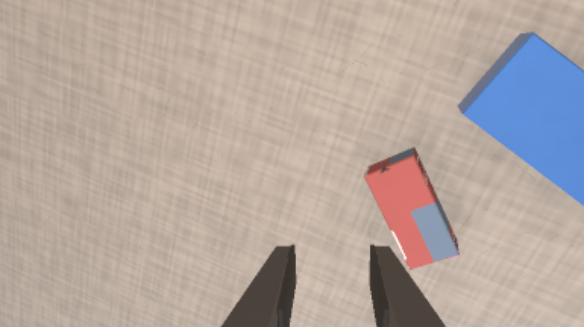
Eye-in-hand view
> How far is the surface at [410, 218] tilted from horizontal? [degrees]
0
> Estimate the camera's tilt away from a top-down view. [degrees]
24
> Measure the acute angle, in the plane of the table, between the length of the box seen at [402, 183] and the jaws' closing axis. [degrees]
63
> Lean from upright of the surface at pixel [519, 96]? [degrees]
90
